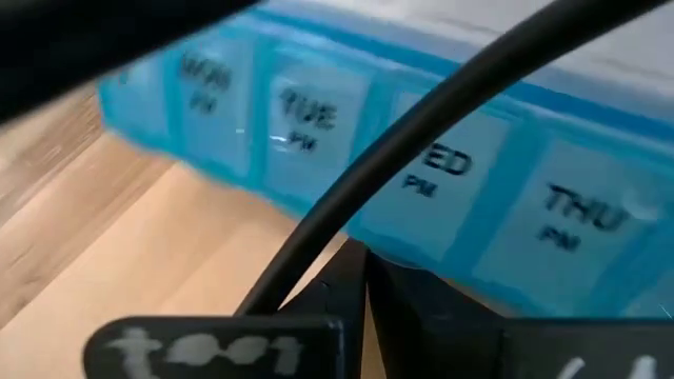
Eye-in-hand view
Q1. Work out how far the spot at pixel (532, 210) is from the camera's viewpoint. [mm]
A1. 78 mm

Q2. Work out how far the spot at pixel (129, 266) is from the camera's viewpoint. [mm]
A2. 122 mm

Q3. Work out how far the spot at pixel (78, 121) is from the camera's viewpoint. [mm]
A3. 150 mm

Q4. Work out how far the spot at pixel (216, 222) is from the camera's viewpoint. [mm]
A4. 122 mm

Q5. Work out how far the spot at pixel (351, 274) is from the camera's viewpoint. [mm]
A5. 77 mm

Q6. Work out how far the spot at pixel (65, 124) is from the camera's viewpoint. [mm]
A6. 151 mm

